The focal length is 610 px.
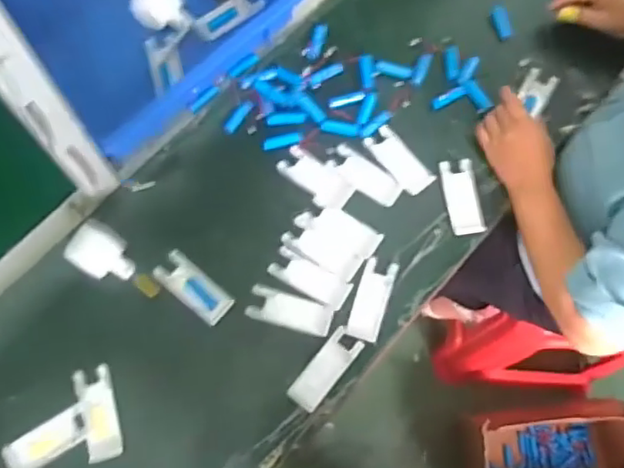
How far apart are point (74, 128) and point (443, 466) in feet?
4.284

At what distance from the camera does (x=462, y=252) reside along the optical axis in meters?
0.833

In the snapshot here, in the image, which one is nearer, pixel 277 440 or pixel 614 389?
pixel 277 440

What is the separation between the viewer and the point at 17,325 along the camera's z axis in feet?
2.513

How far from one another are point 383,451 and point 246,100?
3.591ft

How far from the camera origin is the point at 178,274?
0.806 m

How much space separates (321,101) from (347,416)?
0.995 m

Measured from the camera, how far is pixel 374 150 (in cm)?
86.3

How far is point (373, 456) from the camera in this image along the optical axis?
5.278 ft

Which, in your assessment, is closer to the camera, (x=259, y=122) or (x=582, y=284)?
(x=582, y=284)

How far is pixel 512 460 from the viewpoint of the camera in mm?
1561

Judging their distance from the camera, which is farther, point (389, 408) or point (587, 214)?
point (389, 408)

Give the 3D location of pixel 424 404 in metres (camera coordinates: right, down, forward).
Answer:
(0.294, 0.447, 1.606)

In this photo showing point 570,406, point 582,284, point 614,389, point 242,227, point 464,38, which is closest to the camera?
point 582,284

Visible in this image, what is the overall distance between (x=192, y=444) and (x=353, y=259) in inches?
12.39

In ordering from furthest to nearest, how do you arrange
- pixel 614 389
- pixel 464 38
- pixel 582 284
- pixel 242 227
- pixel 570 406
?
pixel 614 389, pixel 570 406, pixel 464 38, pixel 242 227, pixel 582 284

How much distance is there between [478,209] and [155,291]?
1.465 ft

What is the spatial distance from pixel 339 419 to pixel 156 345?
0.932 meters

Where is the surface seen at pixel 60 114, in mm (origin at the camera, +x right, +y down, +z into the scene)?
(-260, -124, 634)

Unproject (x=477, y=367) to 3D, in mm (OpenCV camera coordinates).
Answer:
(393, 318, 1459)

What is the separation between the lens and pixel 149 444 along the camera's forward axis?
76.7 centimetres

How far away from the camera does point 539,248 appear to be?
30.81 inches

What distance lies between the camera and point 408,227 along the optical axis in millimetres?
840
